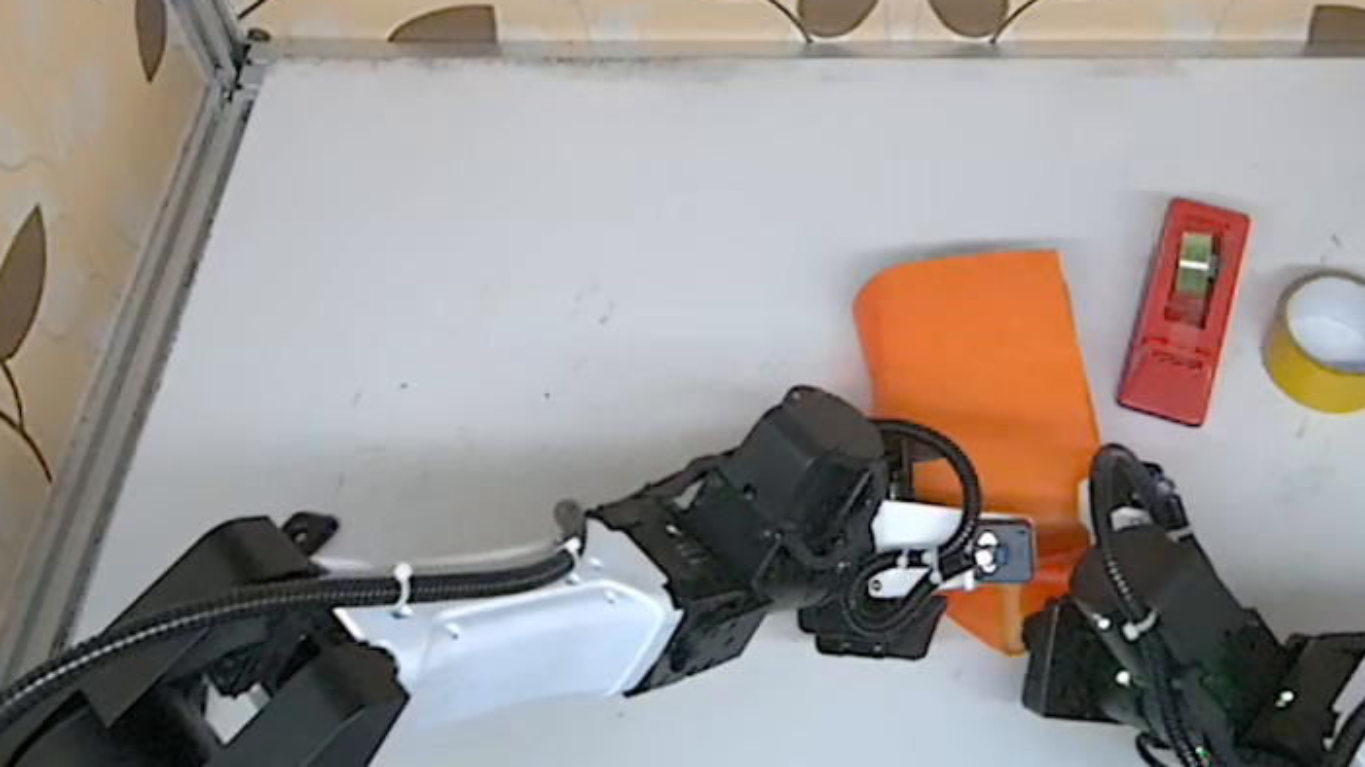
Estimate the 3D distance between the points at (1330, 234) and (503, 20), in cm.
71.0
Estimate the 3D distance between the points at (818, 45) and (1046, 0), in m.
0.20
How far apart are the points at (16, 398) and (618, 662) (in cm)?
59.4
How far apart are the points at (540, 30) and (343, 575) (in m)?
0.80
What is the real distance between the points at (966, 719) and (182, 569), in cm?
54.8
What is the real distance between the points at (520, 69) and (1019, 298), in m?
0.49
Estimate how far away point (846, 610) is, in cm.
75.6
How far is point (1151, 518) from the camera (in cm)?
80.7
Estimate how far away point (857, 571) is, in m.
0.77
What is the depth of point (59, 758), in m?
0.47
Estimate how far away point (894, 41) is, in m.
1.26
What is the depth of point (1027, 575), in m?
0.74
